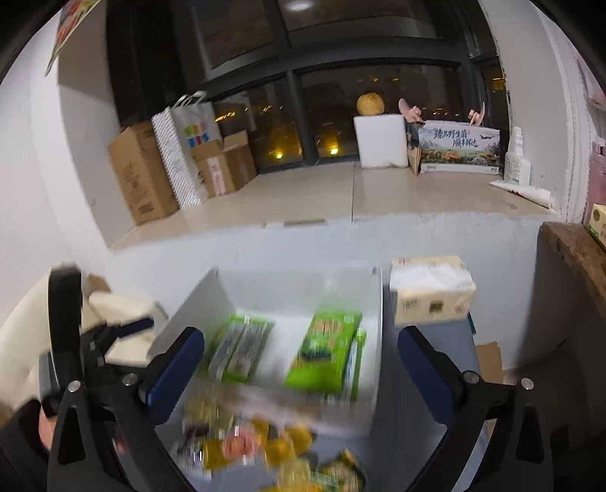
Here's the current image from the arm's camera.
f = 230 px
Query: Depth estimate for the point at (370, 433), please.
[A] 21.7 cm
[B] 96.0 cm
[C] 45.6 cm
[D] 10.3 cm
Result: A
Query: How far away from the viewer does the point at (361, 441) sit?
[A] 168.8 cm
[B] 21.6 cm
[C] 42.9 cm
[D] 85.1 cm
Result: B
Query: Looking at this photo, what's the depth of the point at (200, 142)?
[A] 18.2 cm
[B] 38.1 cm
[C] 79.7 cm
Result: C
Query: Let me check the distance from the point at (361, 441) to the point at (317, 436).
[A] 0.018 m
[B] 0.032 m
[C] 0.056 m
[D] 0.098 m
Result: C
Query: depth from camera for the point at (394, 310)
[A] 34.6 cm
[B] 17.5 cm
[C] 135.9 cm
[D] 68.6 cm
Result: A
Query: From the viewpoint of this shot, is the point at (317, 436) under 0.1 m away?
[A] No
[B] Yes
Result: A
